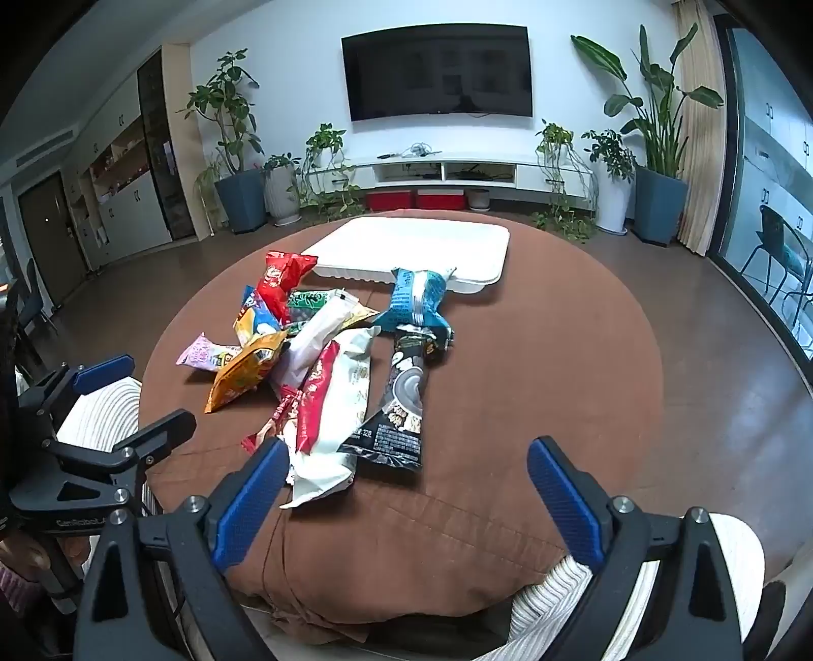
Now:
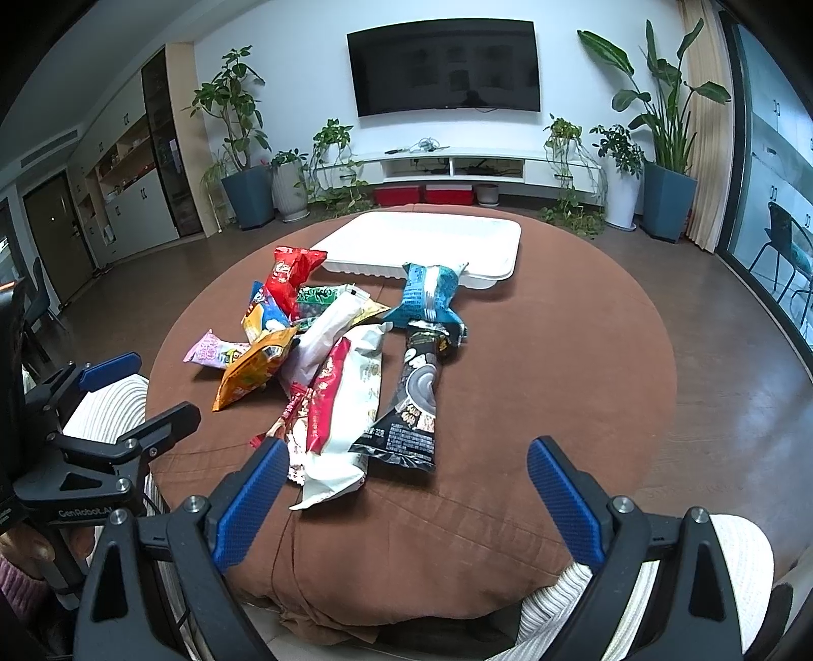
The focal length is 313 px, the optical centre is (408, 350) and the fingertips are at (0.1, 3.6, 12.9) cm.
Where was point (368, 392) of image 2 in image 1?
[357, 394]
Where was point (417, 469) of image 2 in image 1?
[404, 468]
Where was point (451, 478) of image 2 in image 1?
[438, 478]
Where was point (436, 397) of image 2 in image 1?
[422, 399]
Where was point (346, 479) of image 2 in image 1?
[334, 478]
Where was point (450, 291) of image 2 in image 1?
[438, 295]
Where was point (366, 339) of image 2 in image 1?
[354, 342]
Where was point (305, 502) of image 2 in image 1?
[294, 501]
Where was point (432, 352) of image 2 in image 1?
[419, 355]
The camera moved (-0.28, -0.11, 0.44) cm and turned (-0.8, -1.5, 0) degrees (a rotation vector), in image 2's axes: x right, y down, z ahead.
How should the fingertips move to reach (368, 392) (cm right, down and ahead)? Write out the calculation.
Same point in image 1: (357, 394)
Lens distortion: small
Without the rotation = (357, 394) rotated by (0.8, 1.5, 0) degrees = (365, 389)
Parallax in x = 365 - 368 = -3 px, too small to triangulate
Estimated depth ≈ 22.8 cm
Right of the camera = (x - centre x) × depth / focal length = (368 - 408) × 22.8 / 313 = -2.9 cm
Down from the camera = (y - centre y) × depth / focal length = (392 - 350) × 22.8 / 313 = 3.1 cm
Offset = (right, down, depth) - fingertips = (-2.9, 3.1, 22.8) - (0.1, 3.6, 12.9) = (-3.0, -0.5, 9.9) cm
Is that point where the fingertips would close? no
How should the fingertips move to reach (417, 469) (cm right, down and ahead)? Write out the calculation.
Same point in image 1: (404, 468)
Lens distortion: small
Without the rotation = (404, 468) rotated by (0.8, 1.5, 0) degrees = (412, 463)
Parallax in y = 463 - 469 = -6 px, too small to triangulate
Estimated depth ≈ 16.8 cm
Right of the camera ≈ 0.5 cm
Down from the camera ≈ 6.7 cm
Offset = (right, down, depth) - fingertips = (0.5, 6.7, 16.8) - (0.1, 3.6, 12.9) = (0.4, 3.1, 3.9) cm
Is that point where the fingertips would close? no
